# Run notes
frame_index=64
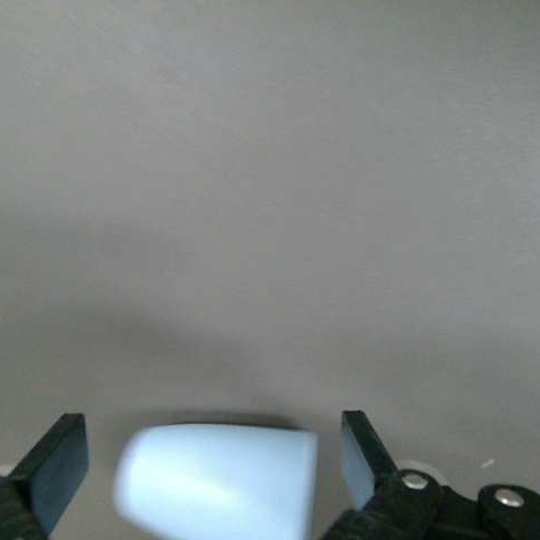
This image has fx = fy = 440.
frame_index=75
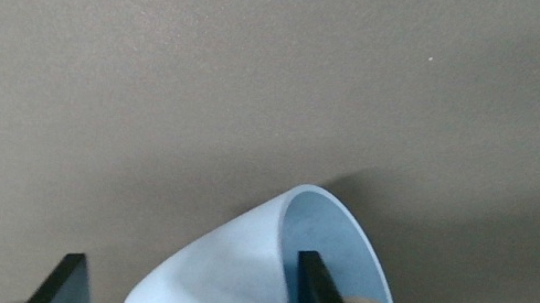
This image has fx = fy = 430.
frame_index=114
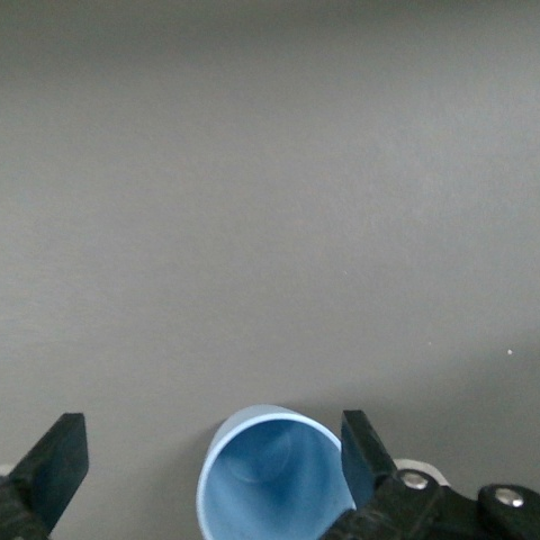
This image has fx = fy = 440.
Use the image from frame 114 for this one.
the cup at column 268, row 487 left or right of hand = right
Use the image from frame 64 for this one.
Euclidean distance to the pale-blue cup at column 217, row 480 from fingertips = 8.6 cm
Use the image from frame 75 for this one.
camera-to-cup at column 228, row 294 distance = 14.2 cm
